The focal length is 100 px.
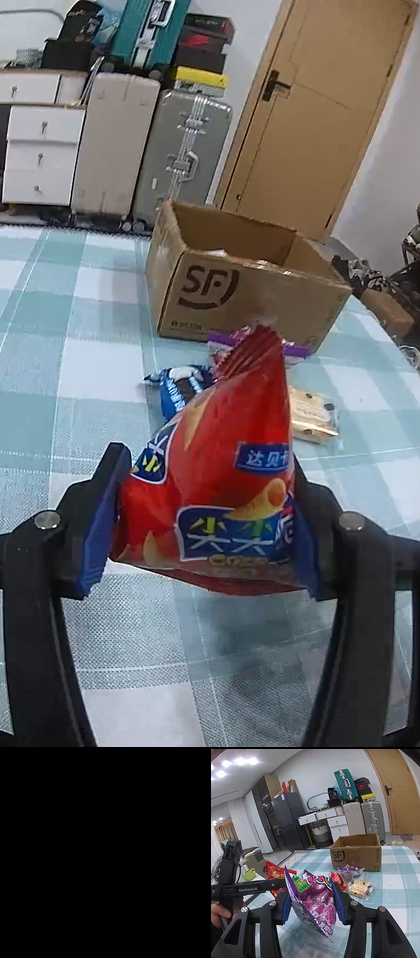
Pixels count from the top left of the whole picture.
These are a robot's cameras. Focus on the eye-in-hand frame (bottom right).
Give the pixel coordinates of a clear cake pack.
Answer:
(360, 888)

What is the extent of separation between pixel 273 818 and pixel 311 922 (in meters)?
3.20

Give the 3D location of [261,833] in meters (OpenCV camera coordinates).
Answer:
(-2.026, -0.796, 3.280)

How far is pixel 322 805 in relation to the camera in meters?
2.37

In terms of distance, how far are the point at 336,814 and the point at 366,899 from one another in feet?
6.09

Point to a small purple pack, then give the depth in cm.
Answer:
(350,871), 32.5 cm

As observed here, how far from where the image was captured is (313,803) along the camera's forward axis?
2.52m

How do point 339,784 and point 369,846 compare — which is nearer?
point 369,846

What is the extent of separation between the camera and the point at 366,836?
46.5 cm

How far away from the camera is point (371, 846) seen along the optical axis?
327 millimetres

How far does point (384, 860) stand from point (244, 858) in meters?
1.80

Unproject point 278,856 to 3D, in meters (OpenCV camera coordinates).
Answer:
(-1.151, 0.086, 2.891)

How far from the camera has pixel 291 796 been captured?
91.29 inches

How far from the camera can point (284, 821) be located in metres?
2.51

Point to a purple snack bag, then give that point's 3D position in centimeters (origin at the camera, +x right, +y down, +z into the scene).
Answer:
(318,900), at (0.3, 5.0, 9.8)

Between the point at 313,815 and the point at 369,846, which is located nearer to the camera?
the point at 369,846

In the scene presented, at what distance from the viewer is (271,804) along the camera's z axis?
2.41 meters

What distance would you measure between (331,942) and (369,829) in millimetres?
1888

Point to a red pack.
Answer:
(338, 880)

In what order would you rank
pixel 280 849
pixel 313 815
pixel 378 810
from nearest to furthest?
1. pixel 378 810
2. pixel 313 815
3. pixel 280 849

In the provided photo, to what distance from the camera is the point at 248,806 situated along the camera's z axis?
9.613ft
